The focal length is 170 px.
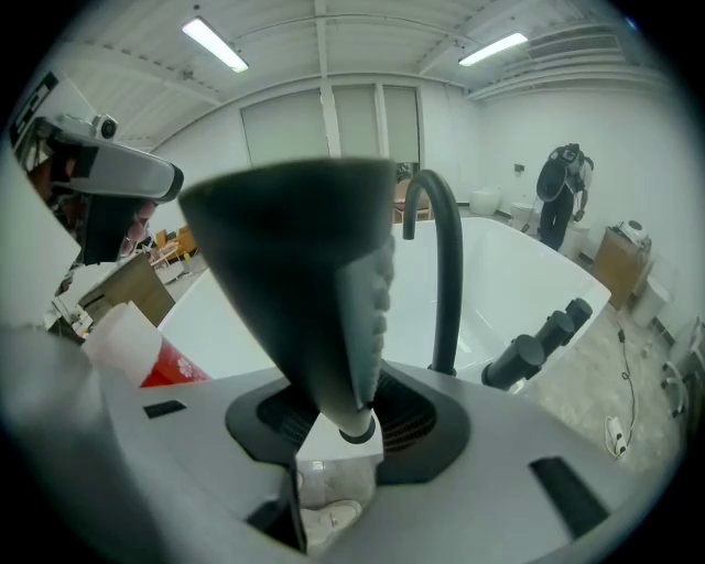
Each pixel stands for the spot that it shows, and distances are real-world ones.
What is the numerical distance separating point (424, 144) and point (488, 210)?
6.104ft

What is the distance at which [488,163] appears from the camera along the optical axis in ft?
8.568

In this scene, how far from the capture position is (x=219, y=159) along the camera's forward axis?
253.0cm

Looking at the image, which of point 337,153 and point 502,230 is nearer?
point 502,230

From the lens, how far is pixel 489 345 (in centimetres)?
67.4

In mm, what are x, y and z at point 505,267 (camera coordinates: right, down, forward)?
(767, -56, 655)

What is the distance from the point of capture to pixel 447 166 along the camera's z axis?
291.6cm

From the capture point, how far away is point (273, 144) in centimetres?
262.8

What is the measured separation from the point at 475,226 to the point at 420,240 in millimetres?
355

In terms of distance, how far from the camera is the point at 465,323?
0.809 m

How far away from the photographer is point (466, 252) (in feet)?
2.739

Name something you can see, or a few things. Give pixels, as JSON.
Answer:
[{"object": "faucet", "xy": [441, 277]}, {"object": "red-and-white container", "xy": [133, 347]}]

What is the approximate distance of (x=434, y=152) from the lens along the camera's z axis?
2.780 metres

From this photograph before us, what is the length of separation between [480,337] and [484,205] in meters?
3.235

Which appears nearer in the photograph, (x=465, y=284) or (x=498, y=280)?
(x=498, y=280)

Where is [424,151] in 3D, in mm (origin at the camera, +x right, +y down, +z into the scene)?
(1525, -2622, 2789)

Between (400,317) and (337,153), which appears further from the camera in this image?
(337,153)

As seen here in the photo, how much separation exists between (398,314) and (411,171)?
3.514 metres
